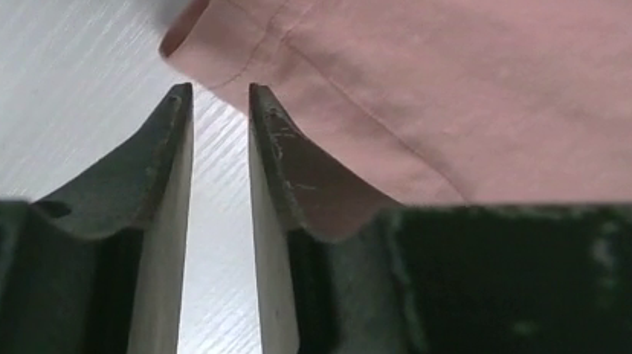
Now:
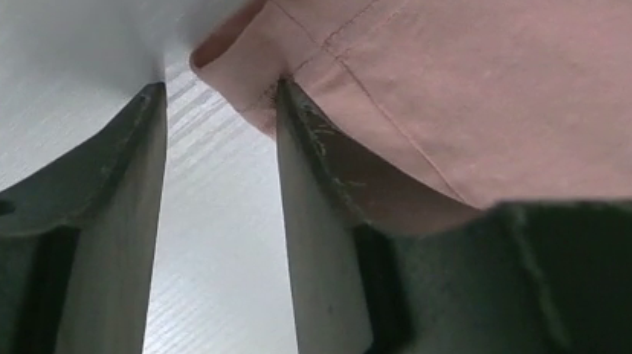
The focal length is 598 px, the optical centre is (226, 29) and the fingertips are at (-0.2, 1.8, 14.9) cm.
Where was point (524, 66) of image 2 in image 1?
[449, 29]
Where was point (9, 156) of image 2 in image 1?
[34, 153]
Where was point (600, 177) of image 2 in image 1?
[545, 124]
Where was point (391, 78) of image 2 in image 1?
[331, 51]
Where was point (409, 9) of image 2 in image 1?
out of view
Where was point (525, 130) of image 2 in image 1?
[463, 86]
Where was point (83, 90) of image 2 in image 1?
[86, 84]
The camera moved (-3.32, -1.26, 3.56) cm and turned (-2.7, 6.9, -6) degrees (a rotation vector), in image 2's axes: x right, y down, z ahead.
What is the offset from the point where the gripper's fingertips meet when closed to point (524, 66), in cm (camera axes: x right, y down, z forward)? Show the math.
Match in image 1: (449, 29)
Lens distortion: small
Without the rotation = (449, 29) rotated by (2.7, -6.9, 6) degrees = (371, 20)
Parallax in x = 371 - 524 = -153 px
Pixels from centre = 371 - 226 = 145 px
Depth = (focal length · move right - pixels from centre · move ahead) / parallax = (598 · (-3.32) - 145 · 3.56) / (-153) = (-1985.36 - 516.2) / (-153) = -2501.56 / (-153) = 16.4 cm
Right of the camera = (x - centre x) · depth / focal length = (524 - 226) · 16.4 / 598 = 8.2 cm
Down from the camera = (y - centre y) · depth / focal length = (66 - 29) · 16.4 / 598 = 1.0 cm
From the fingertips = (right, down, depth) - fingertips = (8.2, 1.0, 16.4) - (-0.2, 1.8, 14.9) = (8.4, -0.8, 1.5) cm
Between the fingers? no
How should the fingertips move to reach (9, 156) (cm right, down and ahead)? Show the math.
Match in image 1: (34, 153)
Lens distortion: small
Without the rotation = (34, 153) rotated by (2.7, -6.9, 6) degrees = (-58, 104)
Parallax in x = -58 - 9 = -67 px
Pixels from centre = -58 - 226 = -284 px
Depth = (focal length · move right - pixels from centre · move ahead) / parallax = (598 · (-3.32) - (-284) · 3.56) / (-67) = (-1985.36 - (-1011.04)) / (-67) = -974.32 / (-67) = 14.5 cm
Right of the camera = (x - centre x) · depth / focal length = (9 - 226) · 14.5 / 598 = -5.3 cm
Down from the camera = (y - centre y) · depth / focal length = (156 - 29) · 14.5 / 598 = 3.1 cm
From the fingertips = (right, down, depth) - fingertips = (-5.3, 3.1, 14.5) - (-0.2, 1.8, 14.9) = (-5.1, 1.3, -0.4) cm
Between the fingers? no
